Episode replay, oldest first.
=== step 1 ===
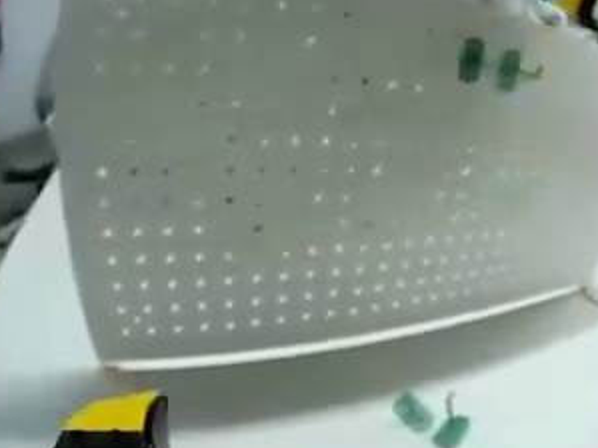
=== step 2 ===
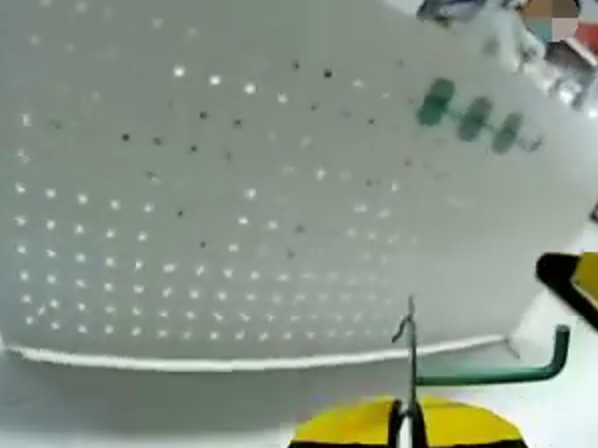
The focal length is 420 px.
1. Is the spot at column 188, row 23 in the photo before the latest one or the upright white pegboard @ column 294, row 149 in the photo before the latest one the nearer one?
the spot at column 188, row 23 in the photo before the latest one
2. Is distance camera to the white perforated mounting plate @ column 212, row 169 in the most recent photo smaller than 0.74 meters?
yes
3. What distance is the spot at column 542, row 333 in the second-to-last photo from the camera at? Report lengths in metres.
I'd say 0.48 meters.
